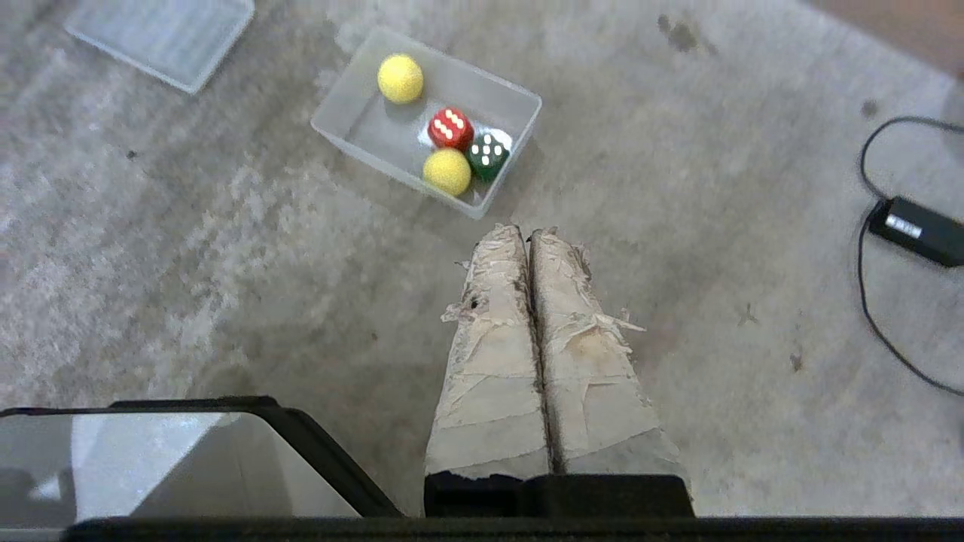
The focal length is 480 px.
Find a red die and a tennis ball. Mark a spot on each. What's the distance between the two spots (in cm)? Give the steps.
Red die: at (449, 126), depth ≈ 65.7 cm
Tennis ball: at (400, 72), depth ≈ 67.7 cm
Offset in the image plane ≈ 10.9 cm
Depth offset = 67.7 - 65.7 = 2.0 cm
Straight-line distance = √(offset in the image plane² + depth offset²) = √(10.9² + 2.0²) = 11.1 cm
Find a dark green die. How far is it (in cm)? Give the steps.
Pixel: (486, 155)
Edge pixels: (473, 171), (498, 142)
Size in pixels = √((498 - 473)² + (171 - 142)²) = 38 px
True size ≈ 5.2 cm
Depth = focal length × true size / size in pixels = 480 × 5.2 / 38 = 65.7 cm
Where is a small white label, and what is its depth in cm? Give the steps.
Pixel: (895, 223)
Edge pixels: (887, 218), (920, 234)
Size in pixels = √((920 - 887)² + (234 - 218)²) = 37 px
True size ≈ 4.5 cm
Depth = focal length × true size / size in pixels = 480 × 4.5 / 37 = 58.4 cm
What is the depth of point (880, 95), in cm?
69.0
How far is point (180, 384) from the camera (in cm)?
65.8
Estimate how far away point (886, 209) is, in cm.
63.1
